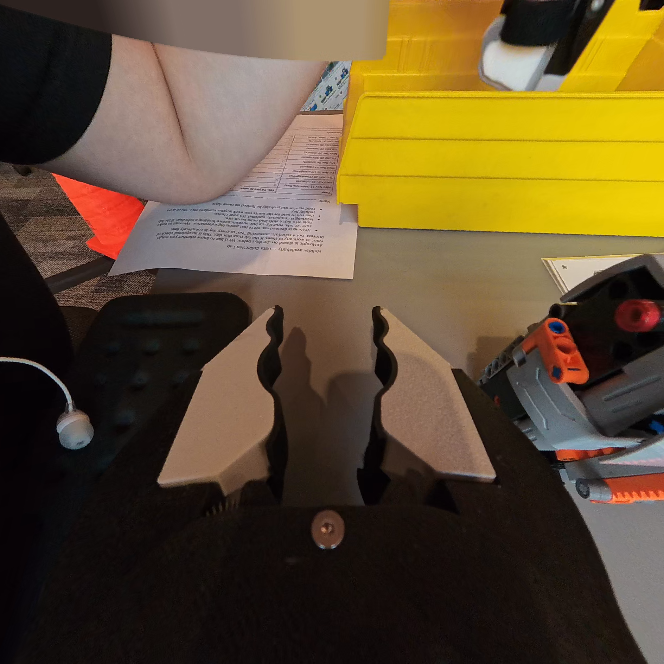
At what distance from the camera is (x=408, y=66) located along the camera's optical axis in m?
0.300

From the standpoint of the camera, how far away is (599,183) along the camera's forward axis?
0.645ft

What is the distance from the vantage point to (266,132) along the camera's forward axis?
213 millimetres

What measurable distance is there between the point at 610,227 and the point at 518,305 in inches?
4.49

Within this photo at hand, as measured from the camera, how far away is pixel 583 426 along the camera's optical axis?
94 millimetres

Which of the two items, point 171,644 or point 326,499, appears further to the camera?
point 326,499

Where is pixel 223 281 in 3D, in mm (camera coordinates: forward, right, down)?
(221, -85, -39)

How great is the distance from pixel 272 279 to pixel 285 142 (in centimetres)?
21.5

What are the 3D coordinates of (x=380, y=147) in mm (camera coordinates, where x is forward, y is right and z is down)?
(186, 31, -121)

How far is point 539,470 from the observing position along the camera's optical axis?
63 millimetres

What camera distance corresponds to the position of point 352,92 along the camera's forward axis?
0.283 meters

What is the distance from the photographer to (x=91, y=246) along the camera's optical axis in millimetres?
1177

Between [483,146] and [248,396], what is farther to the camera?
[483,146]

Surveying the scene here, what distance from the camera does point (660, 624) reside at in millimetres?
117

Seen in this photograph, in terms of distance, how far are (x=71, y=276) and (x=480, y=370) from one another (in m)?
1.537

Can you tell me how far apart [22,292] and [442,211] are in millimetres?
276

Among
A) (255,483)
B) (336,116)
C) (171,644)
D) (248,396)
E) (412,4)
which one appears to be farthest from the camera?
(336,116)
